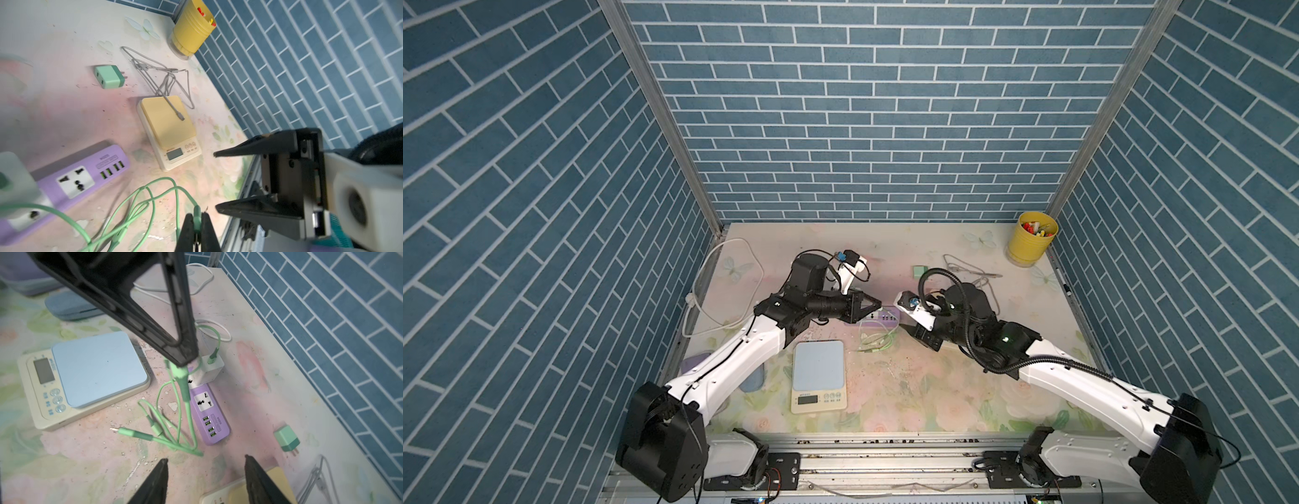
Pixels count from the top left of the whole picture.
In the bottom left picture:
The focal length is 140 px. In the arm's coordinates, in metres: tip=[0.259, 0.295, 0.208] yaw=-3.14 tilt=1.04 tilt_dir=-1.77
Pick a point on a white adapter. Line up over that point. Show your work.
White adapter: at (210, 368)
Spot straight below the gripper: (168, 469)
Error right in the image ≈ 0.048 m
Error up in the image ≈ 0.159 m
Image right, in the arm's axes = (cos(yaw), sin(yaw)) = (cos(-3.14), sin(-3.14)) = (-1.000, -0.002)
Image up, in the arm's axes = (-sin(yaw), cos(yaw)) = (0.002, -1.000)
Move = error right × image right + error up × image up = 0.048 × (-1.000, -0.002) + 0.159 × (0.002, -1.000) = (-0.048, -0.159) m
New position = tip + move = (0.259, 0.295) + (-0.048, -0.159) = (0.211, 0.136) m
Length of the move = √((-0.048)² + (-0.159)²) = 0.166 m
Lined up before moving (within 0.02 m)? 0.166 ≥ 0.02, so no
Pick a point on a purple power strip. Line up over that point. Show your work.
Purple power strip: at (209, 409)
Spot straight below the gripper: (168, 469)
Error right in the image ≈ 0.066 m
Error up in the image ≈ 0.104 m
Image right, in the arm's axes = (cos(yaw), sin(yaw)) = (cos(-3.14), sin(-3.14)) = (-1.000, -0.002)
Image up, in the arm's axes = (-sin(yaw), cos(yaw)) = (0.002, -1.000)
Move = error right × image right + error up × image up = 0.066 × (-1.000, -0.002) + 0.104 × (0.002, -1.000) = (-0.066, -0.104) m
New position = tip + move = (0.259, 0.295) + (-0.066, -0.104) = (0.193, 0.191) m
Length of the move = √((-0.066)² + (-0.104)²) = 0.123 m
Lined up before moving (within 0.02 m)? 0.123 ≥ 0.02, so no
